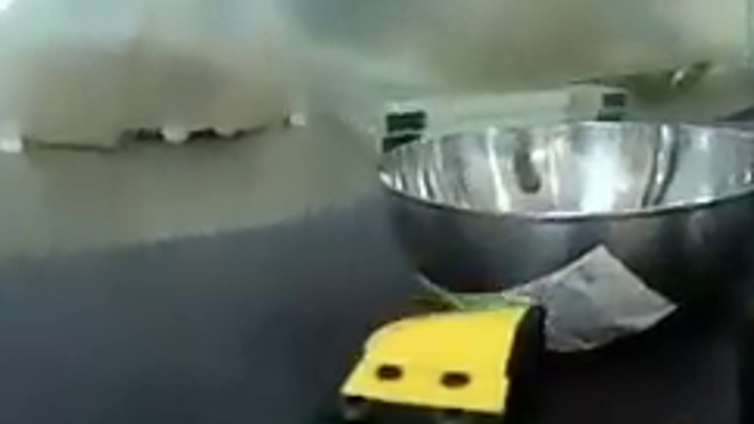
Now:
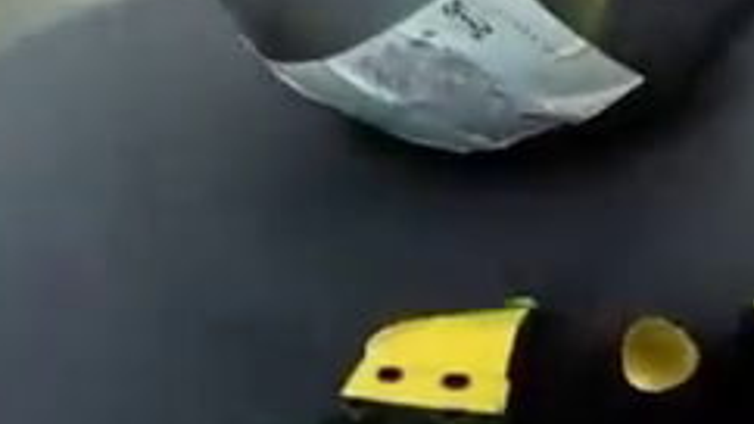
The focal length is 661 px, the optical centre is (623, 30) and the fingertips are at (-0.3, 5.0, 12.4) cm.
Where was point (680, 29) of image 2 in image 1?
[702, 278]
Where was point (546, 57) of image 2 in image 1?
[625, 294]
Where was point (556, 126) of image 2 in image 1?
[626, 334]
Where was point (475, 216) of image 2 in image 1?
[575, 394]
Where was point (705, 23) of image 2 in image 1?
[718, 274]
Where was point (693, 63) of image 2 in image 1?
[712, 294]
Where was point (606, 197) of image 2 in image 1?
[662, 381]
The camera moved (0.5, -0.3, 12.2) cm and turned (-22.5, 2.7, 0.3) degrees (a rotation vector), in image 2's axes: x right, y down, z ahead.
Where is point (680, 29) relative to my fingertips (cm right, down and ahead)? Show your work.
In image 1: (702, 278)
Lens distortion: too large to triangulate
Estimated depth ≈ 14.3 cm
Right of the camera = (x - centre x) * depth / focal length = (680 - 623) * 14.3 / 661 = 1.2 cm
Down from the camera = (y - centre y) * depth / focal length = (29 - 30) * 14.3 / 661 = 0.0 cm
Offset = (right, down, depth) - fingertips = (1.2, 0.0, 14.3) - (-0.3, 5.0, 12.4) = (1.5, -5.0, 1.9) cm
Between the fingers? no
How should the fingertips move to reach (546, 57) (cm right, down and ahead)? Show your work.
In image 1: (625, 294)
Lens distortion: small
With the camera's turn undone = (625, 294) rotated by (22.5, -2.7, -0.3) degrees = (595, 22)
Parallax in x = 595 - 546 = 49 px
Pixels from centre = 595 - 623 = -28 px
Depth = (focal length * move right - pixels from centre * move ahead) / parallax = (661 * 0.5 - (-28) * 12.2) / 49 = (330.5 - (-341.6)) / 49 = 672.1 / 49 = 13.7 cm
Right of the camera = (x - centre x) * depth / focal length = (546 - 623) * 13.7 / 661 = -1.6 cm
Down from the camera = (y - centre y) * depth / focal length = (57 - 30) * 13.7 / 661 = 0.6 cm
Offset = (right, down, depth) - fingertips = (-1.6, 0.6, 13.7) - (-0.3, 5.0, 12.4) = (-1.3, -4.4, 1.3) cm
Between the fingers? no
